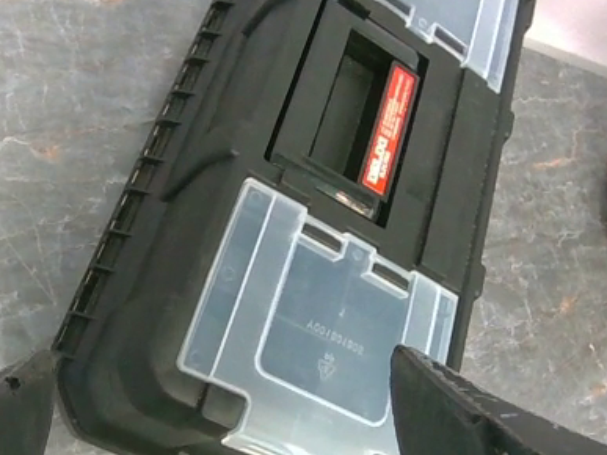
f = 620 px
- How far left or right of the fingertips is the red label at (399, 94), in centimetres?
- Right: 10.3 centimetres.
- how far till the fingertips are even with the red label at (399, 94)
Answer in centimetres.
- 23.8 centimetres.
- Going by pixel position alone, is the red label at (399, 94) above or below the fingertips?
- Above.
